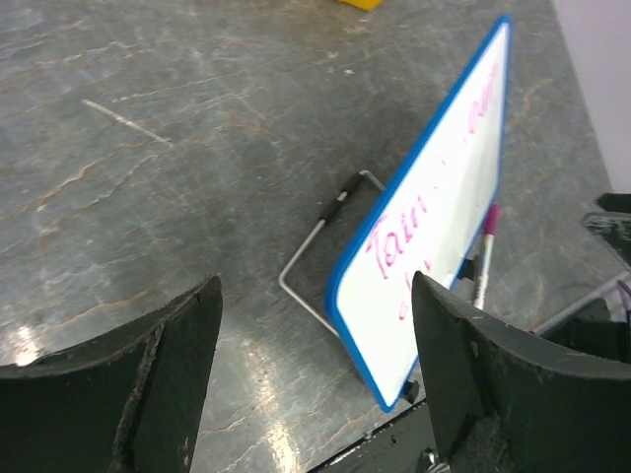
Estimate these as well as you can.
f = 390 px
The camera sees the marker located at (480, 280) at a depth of 454 millimetres.
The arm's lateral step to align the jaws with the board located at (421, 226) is 74 millimetres right.
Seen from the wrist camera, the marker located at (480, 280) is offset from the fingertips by 191 millimetres right.
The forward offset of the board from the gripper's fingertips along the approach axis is 102 millimetres.
